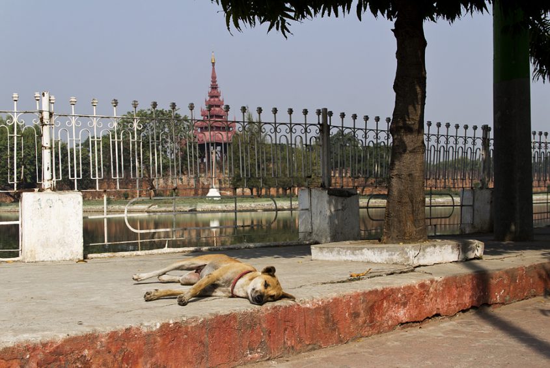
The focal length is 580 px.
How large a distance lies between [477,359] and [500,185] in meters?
6.62

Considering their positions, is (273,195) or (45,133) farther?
(273,195)

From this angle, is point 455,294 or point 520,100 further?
point 520,100

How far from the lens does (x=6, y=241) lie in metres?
18.8

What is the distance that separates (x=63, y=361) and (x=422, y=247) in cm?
438

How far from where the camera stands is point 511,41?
1022cm

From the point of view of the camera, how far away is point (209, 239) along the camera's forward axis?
21.6 meters

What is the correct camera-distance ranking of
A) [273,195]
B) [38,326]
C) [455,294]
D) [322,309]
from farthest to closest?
[273,195]
[455,294]
[322,309]
[38,326]

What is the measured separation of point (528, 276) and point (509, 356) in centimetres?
268

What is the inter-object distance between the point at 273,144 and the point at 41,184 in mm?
4076

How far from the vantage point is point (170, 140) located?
9797 mm

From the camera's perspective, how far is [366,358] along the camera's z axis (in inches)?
183

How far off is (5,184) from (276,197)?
473cm

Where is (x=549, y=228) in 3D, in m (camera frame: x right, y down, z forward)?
(6.97, 1.14, 14.67)

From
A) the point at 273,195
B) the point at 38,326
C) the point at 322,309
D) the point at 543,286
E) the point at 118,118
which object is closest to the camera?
the point at 38,326

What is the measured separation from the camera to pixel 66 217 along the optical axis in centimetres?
845

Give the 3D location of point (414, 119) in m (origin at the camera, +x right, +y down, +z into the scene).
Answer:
(1.76, -0.81, 7.27)

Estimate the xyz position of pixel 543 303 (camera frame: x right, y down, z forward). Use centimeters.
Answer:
(316, 141, 680)

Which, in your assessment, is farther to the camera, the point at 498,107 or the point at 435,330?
the point at 498,107

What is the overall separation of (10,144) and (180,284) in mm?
4808

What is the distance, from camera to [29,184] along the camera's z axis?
341 inches

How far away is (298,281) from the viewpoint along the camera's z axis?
5668 millimetres

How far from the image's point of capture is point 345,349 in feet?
16.3
